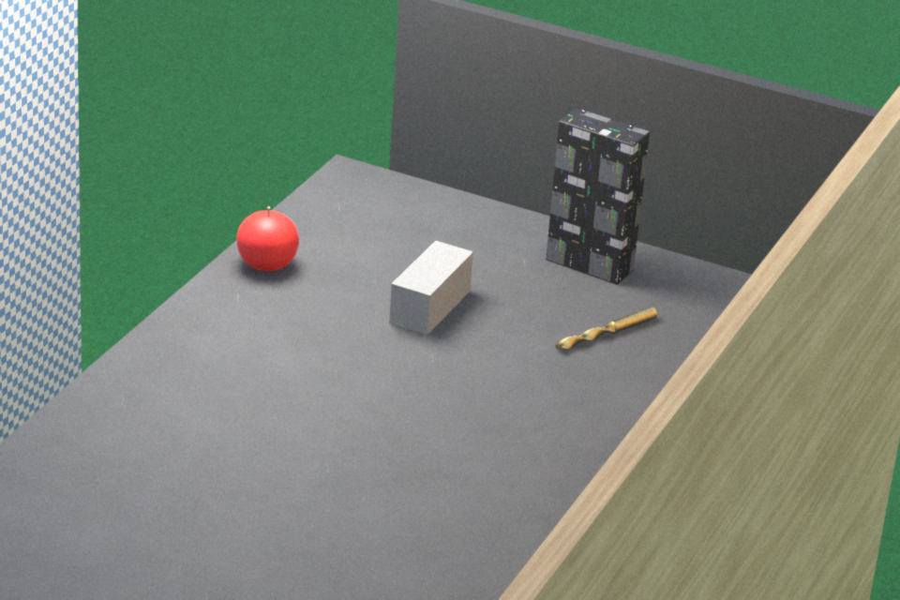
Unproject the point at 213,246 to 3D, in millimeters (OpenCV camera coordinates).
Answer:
(-418, -95, 4574)

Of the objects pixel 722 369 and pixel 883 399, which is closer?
pixel 722 369

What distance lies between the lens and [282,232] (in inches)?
105.31

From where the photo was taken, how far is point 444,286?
8.612 feet

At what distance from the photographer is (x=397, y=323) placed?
2629 millimetres

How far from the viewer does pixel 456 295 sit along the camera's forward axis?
8.737 ft

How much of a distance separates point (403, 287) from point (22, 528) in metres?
0.500

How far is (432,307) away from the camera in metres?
2.610

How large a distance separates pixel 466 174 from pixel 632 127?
439mm

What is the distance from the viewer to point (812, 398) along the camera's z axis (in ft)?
7.607

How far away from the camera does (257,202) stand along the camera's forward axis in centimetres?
472.0

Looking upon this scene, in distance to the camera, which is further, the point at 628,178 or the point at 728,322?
the point at 628,178

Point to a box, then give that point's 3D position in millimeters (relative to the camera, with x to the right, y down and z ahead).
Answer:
(596, 195), at (153, -109, 2691)

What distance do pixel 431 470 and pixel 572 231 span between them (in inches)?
16.29

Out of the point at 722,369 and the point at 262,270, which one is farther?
the point at 262,270

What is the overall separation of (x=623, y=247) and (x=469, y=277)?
0.548ft

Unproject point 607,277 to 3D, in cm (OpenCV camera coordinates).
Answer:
(16.6, -2.3, 273.0)

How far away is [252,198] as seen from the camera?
473.1 centimetres
